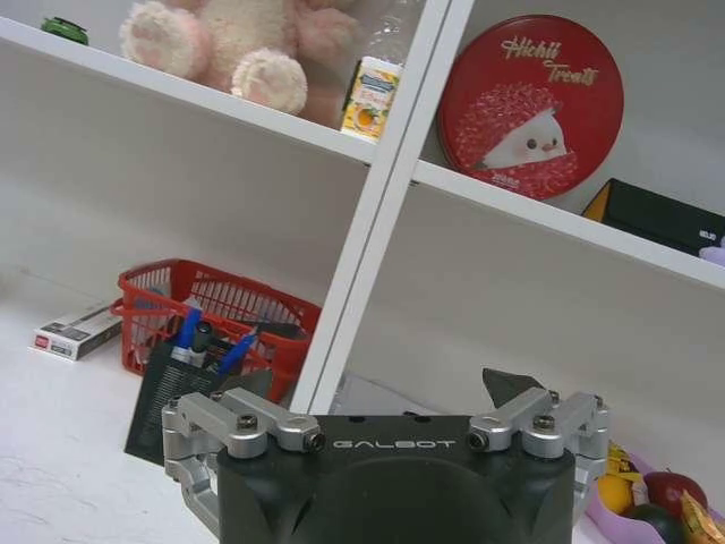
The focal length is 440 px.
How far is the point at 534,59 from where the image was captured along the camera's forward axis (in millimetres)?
520

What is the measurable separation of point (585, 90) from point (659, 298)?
32.0cm

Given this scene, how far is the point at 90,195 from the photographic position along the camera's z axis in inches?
26.72

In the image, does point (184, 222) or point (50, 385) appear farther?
point (184, 222)

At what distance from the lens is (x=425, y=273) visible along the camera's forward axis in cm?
65.7

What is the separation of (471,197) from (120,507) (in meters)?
0.40

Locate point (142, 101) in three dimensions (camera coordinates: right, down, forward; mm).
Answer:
(-315, -256, 644)

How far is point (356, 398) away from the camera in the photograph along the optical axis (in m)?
0.64

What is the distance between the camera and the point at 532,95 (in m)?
0.53

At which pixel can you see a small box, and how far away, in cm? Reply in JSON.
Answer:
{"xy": [78, 329], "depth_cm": 55.8}

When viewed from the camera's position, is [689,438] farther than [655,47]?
Yes

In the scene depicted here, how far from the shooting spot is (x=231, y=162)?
0.65 m

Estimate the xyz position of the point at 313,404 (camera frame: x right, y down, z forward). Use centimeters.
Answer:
(-4.4, 13.0, 44.8)

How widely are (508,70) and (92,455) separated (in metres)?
0.60

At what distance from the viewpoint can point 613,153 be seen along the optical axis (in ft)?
1.97

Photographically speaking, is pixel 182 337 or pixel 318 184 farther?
pixel 318 184

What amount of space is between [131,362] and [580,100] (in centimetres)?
62.7

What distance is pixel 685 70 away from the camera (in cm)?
57.2
